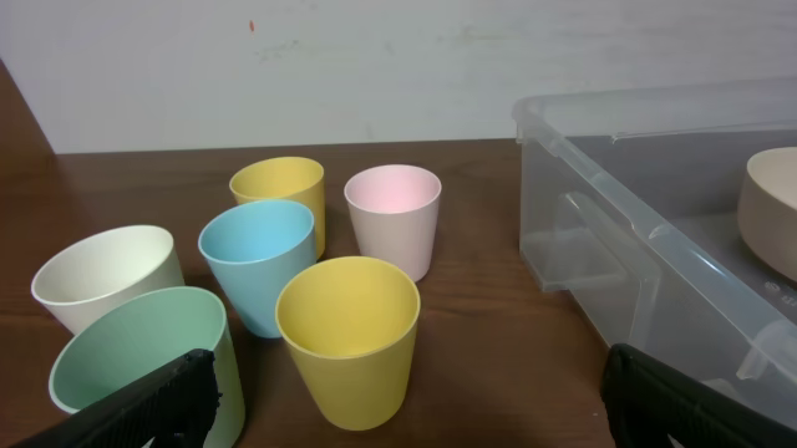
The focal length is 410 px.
**How far is the green cup at column 169, row 322 from where the picture was taken?**
about 233mm

**Do you know how wide the yellow cup at column 350, row 300 is?**
about 68mm

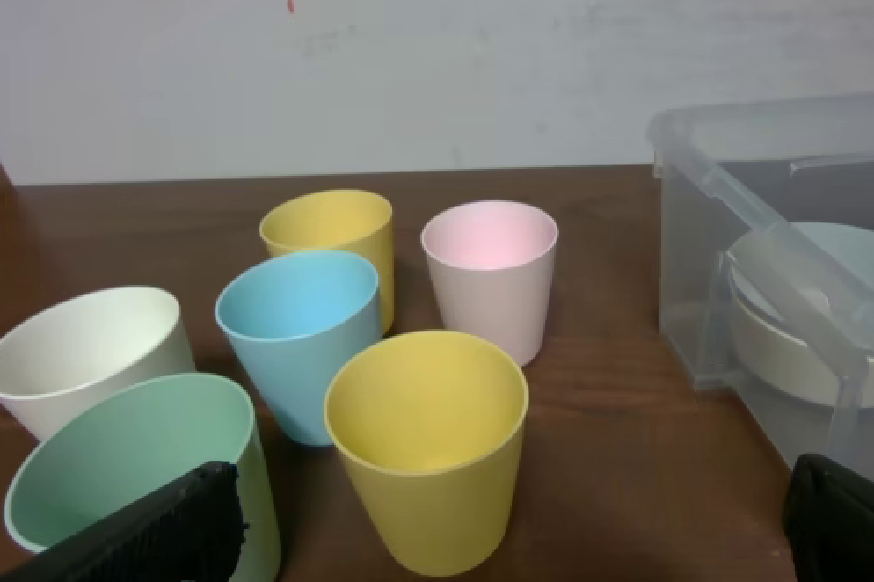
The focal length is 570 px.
**How far is the green cup at column 174, row 424 from where the picture was taken?**
about 233mm

